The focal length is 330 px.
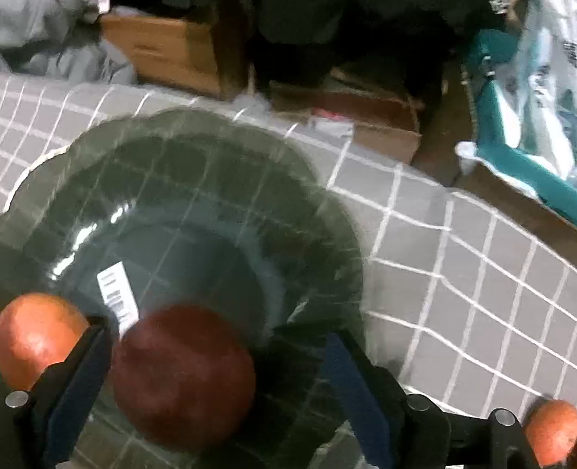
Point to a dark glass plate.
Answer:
(176, 124)

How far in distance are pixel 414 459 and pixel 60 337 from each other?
0.169 metres

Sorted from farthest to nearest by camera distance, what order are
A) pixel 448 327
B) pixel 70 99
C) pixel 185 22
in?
pixel 185 22, pixel 70 99, pixel 448 327

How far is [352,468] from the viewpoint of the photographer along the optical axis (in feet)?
0.458

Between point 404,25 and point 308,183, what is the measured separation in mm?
355

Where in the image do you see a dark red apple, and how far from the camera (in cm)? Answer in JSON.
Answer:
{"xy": [185, 378], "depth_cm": 12.2}

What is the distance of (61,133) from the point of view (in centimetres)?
23.7

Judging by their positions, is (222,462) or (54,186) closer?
(222,462)

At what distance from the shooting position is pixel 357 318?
0.183 m

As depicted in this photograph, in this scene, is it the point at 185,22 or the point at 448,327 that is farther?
the point at 185,22

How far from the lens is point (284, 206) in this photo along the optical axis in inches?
8.25

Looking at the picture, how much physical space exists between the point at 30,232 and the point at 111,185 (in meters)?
0.071

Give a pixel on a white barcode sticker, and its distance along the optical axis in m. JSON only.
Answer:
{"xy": [117, 291], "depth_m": 0.194}

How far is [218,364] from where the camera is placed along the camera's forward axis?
0.430 feet

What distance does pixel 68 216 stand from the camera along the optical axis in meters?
0.204

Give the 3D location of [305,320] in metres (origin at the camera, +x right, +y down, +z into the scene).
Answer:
(0.010, 0.049, 0.186)

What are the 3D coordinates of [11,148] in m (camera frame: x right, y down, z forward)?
(-0.266, -0.092, 0.238)

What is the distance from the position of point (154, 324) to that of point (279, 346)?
0.075 meters

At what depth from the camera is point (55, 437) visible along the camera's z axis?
0.052 metres

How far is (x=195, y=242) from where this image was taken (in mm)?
208
